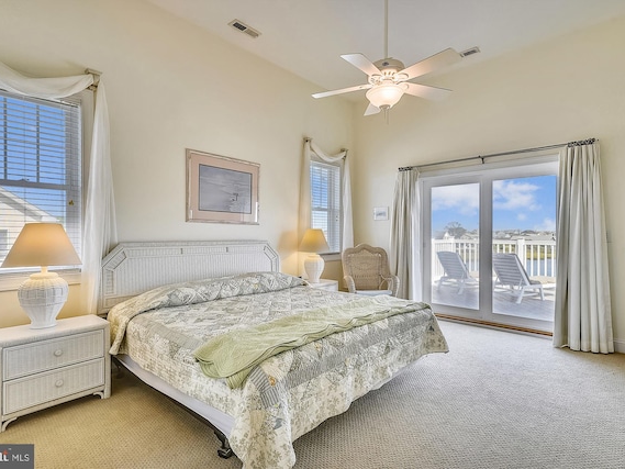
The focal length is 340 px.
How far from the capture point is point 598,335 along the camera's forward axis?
3.51 m

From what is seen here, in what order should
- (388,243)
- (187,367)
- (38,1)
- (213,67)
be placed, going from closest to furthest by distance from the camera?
(187,367) → (38,1) → (213,67) → (388,243)

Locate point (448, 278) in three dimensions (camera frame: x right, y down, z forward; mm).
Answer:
(1939, 627, 4841)

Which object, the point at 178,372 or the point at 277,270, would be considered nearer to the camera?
the point at 178,372

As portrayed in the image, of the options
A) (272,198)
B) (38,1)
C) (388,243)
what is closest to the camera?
(38,1)

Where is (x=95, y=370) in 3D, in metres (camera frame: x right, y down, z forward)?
(-1.58, 0.99, 2.45)

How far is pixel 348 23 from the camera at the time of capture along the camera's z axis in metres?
3.54

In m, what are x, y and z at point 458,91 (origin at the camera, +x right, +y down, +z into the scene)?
(1.97, -1.93, 4.58)

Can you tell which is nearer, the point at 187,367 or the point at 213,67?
the point at 187,367

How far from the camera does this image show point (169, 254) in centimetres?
334

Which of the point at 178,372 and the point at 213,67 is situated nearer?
the point at 178,372

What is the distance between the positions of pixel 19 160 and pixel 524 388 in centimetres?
432

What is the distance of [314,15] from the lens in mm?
3430

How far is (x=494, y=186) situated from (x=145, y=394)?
449cm

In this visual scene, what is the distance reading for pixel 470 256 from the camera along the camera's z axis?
4.64 meters

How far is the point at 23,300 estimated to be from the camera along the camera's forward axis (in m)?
2.25

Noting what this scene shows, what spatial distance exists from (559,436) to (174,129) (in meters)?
3.97

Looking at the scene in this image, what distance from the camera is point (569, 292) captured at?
3.67m

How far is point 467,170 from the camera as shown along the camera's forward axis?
4545 mm

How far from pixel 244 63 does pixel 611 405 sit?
15.5 feet

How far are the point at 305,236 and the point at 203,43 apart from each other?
2532mm

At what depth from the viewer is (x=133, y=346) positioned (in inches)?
95.6

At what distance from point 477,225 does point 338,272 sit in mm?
2127
